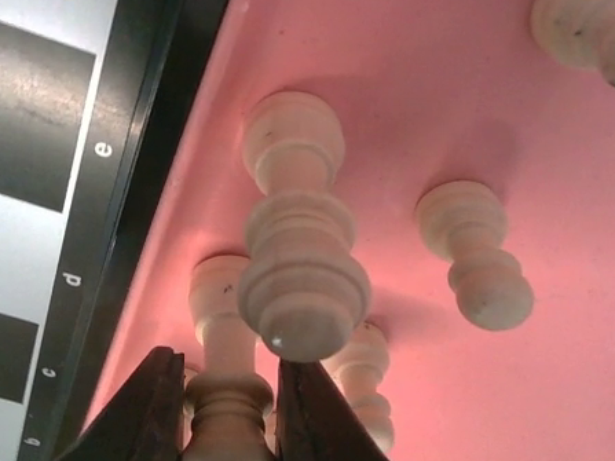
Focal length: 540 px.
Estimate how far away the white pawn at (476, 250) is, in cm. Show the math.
Real size ≈ 2.8 cm
Opposite edges: (443, 184), (515, 327)
Size in pixels = √((515 - 443)² + (327 - 184)²) = 160 px
Depth = focal length × real size / size in pixels = 540 × 2.8 / 160 = 9.4 cm
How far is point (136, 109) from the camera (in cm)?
8.4
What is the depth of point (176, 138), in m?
0.088
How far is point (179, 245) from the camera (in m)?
0.116
